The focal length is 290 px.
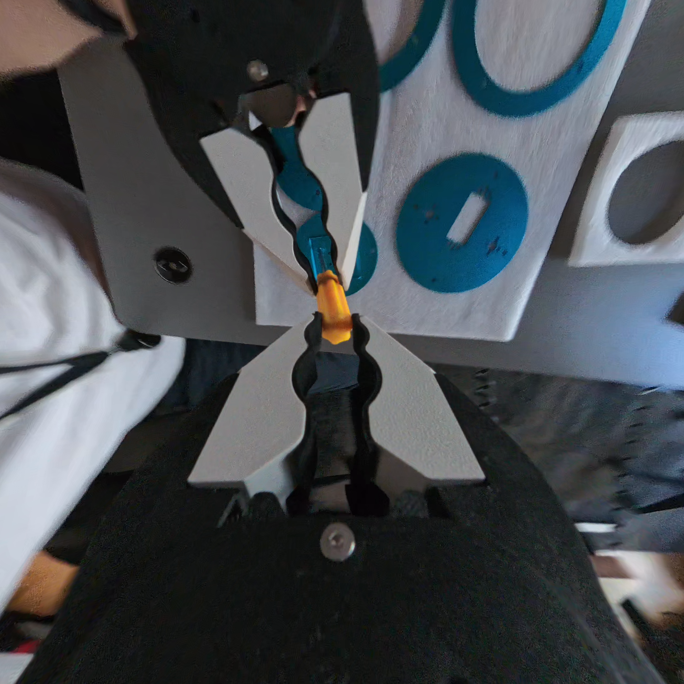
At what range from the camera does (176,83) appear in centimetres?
10.9

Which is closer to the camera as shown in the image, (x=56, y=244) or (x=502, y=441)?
(x=502, y=441)

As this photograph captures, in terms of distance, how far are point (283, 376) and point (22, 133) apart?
47.4 cm

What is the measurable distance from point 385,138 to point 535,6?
12.5cm

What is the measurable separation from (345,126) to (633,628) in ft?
7.36

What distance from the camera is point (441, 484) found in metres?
0.06

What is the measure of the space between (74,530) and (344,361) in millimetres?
683

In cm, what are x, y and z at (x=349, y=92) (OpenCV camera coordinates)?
(0.3, -10.3, 11.9)

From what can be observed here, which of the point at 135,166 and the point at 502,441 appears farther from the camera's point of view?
the point at 135,166

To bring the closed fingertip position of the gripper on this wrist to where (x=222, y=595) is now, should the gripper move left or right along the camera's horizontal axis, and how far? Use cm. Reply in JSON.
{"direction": "left", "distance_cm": 1.7}

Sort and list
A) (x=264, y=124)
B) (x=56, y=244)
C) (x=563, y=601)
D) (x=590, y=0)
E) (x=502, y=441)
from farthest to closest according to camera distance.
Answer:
(x=56, y=244), (x=590, y=0), (x=264, y=124), (x=502, y=441), (x=563, y=601)

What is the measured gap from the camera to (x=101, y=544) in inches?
2.10

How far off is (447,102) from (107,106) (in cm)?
25.7

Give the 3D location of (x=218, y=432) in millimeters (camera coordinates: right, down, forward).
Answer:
(-32, 24, 75)

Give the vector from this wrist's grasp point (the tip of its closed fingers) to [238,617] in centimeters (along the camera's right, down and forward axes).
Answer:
(-1.4, 5.4, -11.1)

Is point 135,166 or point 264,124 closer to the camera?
point 264,124

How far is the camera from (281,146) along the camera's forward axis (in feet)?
0.75

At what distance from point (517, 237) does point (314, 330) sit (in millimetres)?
249

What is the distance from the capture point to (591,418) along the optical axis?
1.34 meters

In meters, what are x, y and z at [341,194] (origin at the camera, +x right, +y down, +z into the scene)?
(0.000, -0.074, 0.145)

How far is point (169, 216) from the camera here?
0.826 feet

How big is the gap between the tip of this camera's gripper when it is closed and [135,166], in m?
0.23

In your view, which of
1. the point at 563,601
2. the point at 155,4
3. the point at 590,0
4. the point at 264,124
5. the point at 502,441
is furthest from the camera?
the point at 590,0

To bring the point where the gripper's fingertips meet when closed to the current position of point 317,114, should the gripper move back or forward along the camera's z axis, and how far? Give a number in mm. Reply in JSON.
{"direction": "back", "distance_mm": 31}

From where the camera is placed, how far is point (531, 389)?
1250 mm

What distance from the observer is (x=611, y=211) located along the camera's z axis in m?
0.27

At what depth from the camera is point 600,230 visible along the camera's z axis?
0.862ft
